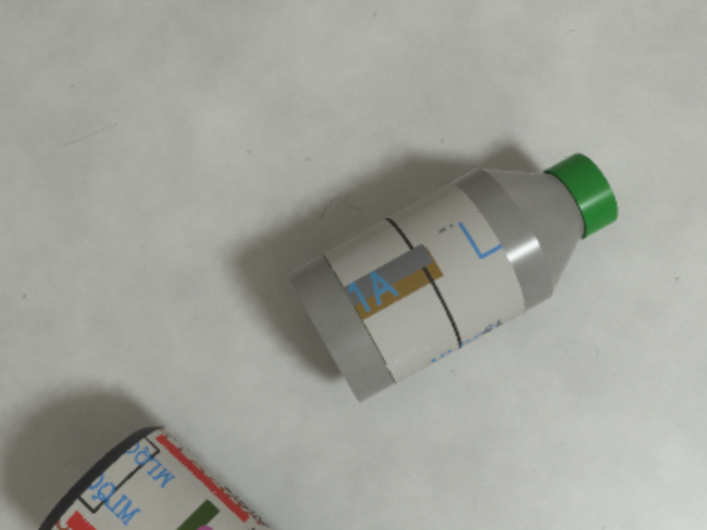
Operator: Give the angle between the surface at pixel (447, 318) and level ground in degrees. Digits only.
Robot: 37
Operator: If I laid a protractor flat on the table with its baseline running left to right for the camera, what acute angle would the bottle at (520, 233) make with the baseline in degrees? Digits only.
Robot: 29
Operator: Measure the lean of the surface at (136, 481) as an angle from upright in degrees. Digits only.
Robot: 53
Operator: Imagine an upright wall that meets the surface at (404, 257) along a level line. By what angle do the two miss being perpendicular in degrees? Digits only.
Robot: 18
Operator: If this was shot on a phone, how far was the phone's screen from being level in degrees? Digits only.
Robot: 9
